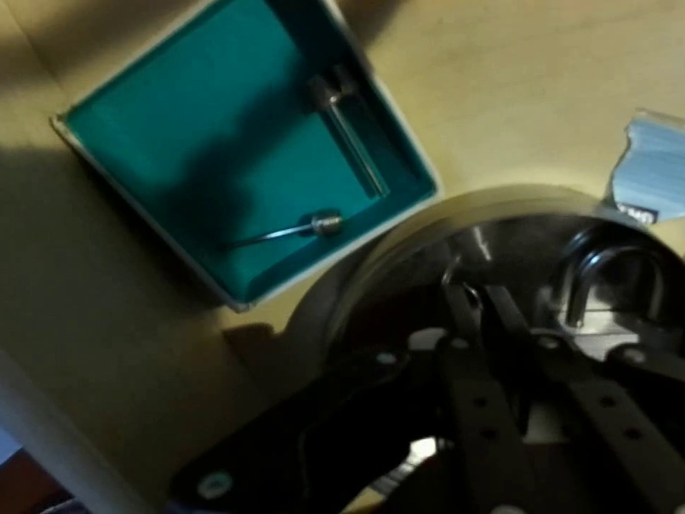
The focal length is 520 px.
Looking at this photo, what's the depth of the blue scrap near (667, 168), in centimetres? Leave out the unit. 15.2
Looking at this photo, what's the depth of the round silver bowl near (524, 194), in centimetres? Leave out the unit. 15.4
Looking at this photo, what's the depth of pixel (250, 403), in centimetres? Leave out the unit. 18.4
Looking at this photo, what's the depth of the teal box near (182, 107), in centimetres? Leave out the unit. 14.2
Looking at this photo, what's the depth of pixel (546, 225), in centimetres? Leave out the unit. 15.3
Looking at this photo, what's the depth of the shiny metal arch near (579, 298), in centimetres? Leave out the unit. 16.0
